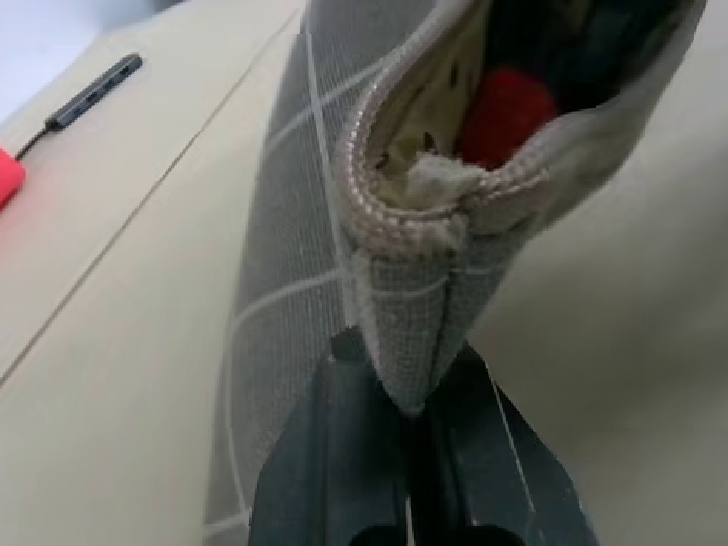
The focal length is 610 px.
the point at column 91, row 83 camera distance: 61.6 cm
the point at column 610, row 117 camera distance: 7.2 cm
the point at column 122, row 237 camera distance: 30.8 cm
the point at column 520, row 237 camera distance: 6.1 cm
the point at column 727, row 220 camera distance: 15.8 cm
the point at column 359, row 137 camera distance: 6.6 cm
